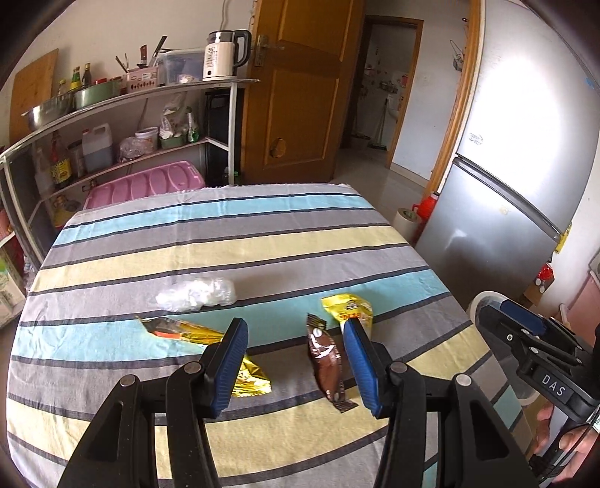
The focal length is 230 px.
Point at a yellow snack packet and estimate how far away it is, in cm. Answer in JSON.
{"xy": [344, 305], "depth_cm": 21.2}
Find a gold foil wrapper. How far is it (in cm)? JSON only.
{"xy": [253, 381], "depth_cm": 14.8}
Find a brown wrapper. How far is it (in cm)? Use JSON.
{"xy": [323, 353], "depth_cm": 17.6}
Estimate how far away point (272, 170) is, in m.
1.299
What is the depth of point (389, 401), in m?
0.063
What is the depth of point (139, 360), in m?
0.152
